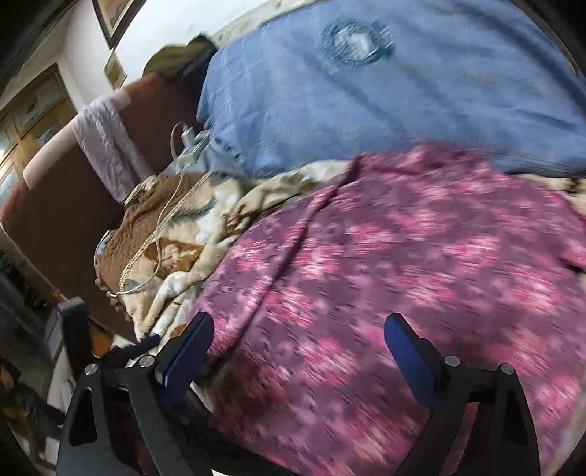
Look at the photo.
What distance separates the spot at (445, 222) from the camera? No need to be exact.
Approx. 26 centimeters.
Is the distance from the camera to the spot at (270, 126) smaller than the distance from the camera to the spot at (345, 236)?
No.
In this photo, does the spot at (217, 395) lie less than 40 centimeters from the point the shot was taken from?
Yes.
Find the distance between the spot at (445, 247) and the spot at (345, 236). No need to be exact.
Approx. 14 centimeters.
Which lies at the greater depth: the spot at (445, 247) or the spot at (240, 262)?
The spot at (240, 262).
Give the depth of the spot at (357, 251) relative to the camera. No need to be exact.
Approx. 28 centimeters.
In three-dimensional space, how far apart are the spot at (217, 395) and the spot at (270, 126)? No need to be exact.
Approx. 56 centimeters.
